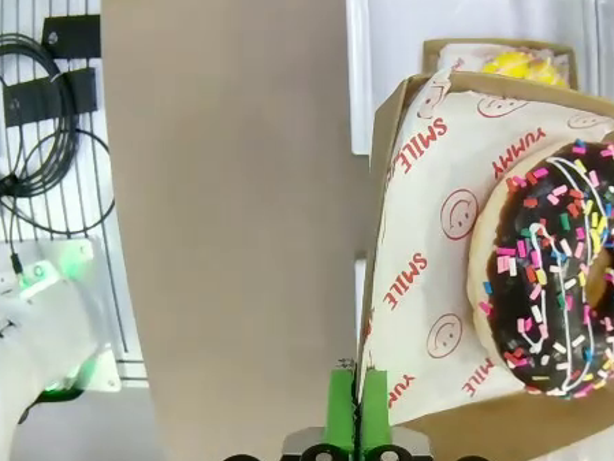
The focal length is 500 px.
(1) From this vantage point, how far off is the cardboard box at pixel 534,103? [mm] Answer in a sentence.
Solution: It's 154mm away.
(2) How far back from the lens is the sprinkled donut at pixel 572,268? [mm] Tell me briefly.
Solution: Looks like 141mm.
(3) Measure the straight-line distance from pixel 212,264 to the sprinkled donut at pixel 572,268. [mm] Tell me briefly.
Solution: Around 400mm, point to point.
(4) Pixel 7,129 is how far from the cardboard box at pixel 534,103? [mm] Answer in a sentence.
Solution: My estimate is 704mm.
(5) Can you tell how far pixel 28,226 is from the camera? [mm] Answer in a sentence.
Solution: I'd say 658mm.
(6) Can you tell how far pixel 7,129 is from the camera? [mm] Tell me briefly.
Solution: About 622mm from the camera.
(7) Which has the lower depth value, pixel 212,264 or pixel 19,80? Tell me briefly.
Solution: Should be pixel 212,264.
(8) What distance separates pixel 216,337 from the camera? [mm] Answer in a sentence.
Solution: It's roughly 518mm from the lens.
